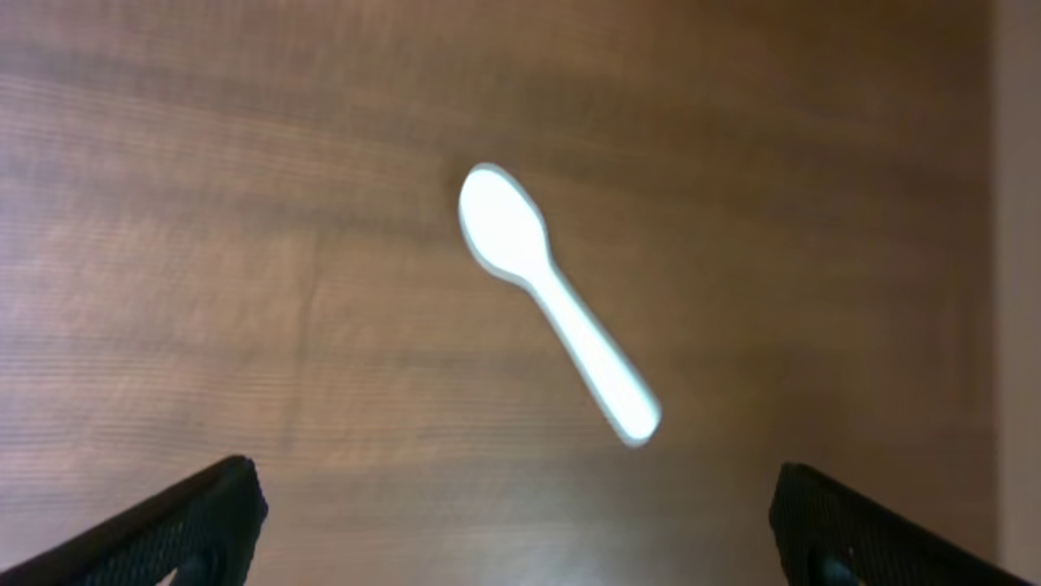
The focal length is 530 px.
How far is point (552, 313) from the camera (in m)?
0.264
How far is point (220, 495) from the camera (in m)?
0.082
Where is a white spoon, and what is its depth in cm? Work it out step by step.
Pixel: (500, 218)
Edge pixels: (466, 179), (654, 430)
Size in the image = sqrt((654 - 466)^2 + (430 - 179)^2) = 314 px
Actual size ≈ 16.1 cm
Depth = focal length * actual size / size in the image = 530 * 16.1 / 314 = 27.2 cm
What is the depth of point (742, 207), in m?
0.312
